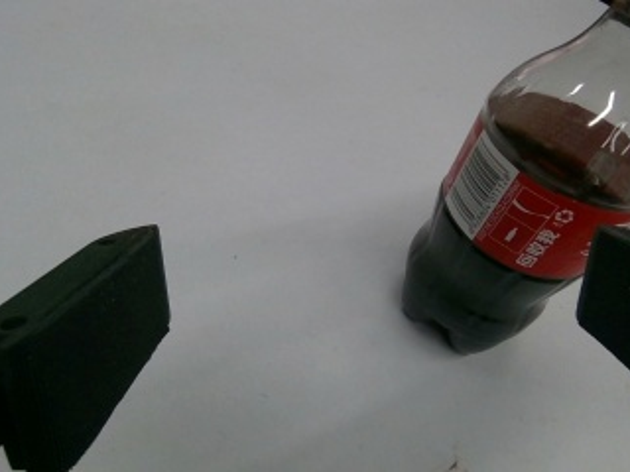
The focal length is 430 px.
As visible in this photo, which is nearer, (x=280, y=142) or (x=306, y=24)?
(x=280, y=142)

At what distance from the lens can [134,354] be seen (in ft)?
0.27

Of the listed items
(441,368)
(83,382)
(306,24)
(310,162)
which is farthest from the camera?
(306,24)

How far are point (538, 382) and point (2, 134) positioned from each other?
0.29 m

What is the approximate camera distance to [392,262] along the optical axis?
0.21 m

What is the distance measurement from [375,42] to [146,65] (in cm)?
18.9

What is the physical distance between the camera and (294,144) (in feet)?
0.86

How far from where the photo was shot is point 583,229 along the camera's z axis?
128mm

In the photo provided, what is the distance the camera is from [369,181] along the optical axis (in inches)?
9.87

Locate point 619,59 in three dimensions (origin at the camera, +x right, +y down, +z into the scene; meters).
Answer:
(0.088, -0.051, 0.116)

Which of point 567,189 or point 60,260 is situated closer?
point 567,189

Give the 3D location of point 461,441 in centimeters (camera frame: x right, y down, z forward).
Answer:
(5.8, 8.1, 16.3)

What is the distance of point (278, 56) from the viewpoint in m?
0.32

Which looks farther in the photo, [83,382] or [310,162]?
[310,162]

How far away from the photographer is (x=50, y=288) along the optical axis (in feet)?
0.23

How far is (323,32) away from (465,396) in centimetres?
30.8

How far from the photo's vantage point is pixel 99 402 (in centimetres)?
7.2

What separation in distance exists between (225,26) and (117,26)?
7.7 cm

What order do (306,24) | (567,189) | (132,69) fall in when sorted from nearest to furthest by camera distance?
(567,189) → (132,69) → (306,24)

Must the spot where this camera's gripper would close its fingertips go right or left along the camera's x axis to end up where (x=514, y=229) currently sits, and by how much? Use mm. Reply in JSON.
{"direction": "right", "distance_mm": 49}

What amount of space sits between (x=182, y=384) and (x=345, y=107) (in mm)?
209

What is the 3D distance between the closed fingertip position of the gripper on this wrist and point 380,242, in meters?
0.11

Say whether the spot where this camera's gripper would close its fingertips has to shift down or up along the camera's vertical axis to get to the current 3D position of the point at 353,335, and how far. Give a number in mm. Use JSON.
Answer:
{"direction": "down", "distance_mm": 41}

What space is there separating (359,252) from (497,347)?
0.08m

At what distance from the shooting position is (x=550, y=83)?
0.12m

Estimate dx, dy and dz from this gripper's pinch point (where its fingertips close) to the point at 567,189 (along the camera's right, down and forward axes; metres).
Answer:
(0.058, -0.016, 0.012)

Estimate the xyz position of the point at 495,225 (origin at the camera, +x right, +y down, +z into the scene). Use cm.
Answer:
(6.1, -0.4, 14.1)
